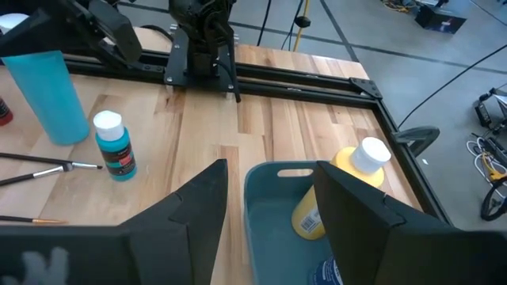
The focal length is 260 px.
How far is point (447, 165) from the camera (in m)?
1.79
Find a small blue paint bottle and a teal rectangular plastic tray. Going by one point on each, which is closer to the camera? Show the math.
Small blue paint bottle: pixel (112, 135), depth: about 27.3 cm
Teal rectangular plastic tray: pixel (286, 256), depth: about 31.3 cm
Comparison: 27.3 < 31.3
Closer: small blue paint bottle
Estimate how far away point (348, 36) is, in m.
2.83
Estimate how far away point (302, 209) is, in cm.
31.1
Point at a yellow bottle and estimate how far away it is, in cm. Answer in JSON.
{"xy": [360, 161], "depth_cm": 22.8}
